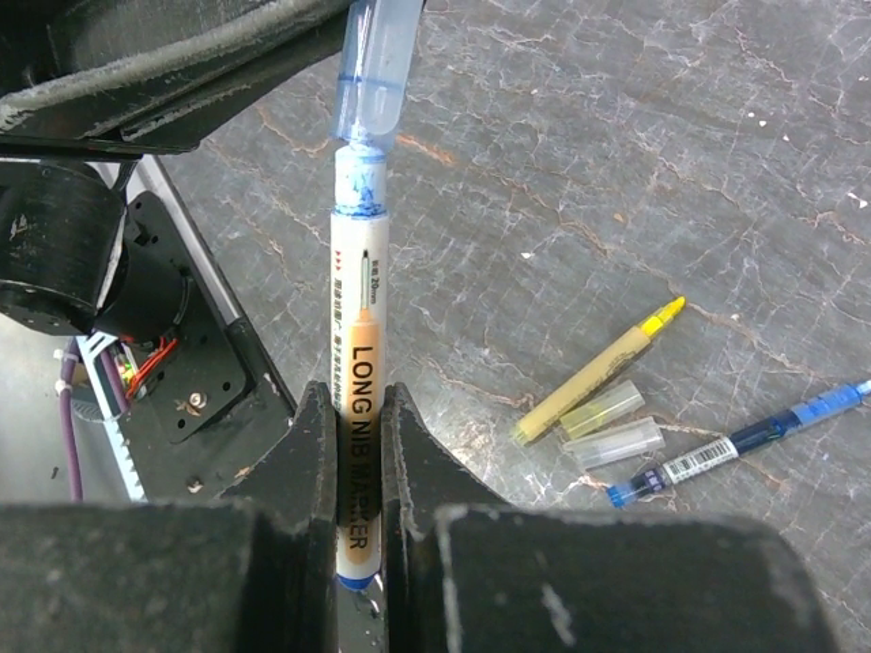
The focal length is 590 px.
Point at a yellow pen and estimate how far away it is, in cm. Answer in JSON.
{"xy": [638, 336], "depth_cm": 28.1}
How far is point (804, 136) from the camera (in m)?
0.284
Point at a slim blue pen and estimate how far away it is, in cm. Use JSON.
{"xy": [843, 397], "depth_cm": 24.3}
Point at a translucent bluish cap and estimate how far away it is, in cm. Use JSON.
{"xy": [634, 438], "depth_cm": 27.2}
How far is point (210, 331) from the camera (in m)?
0.389
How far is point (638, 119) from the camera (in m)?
0.321
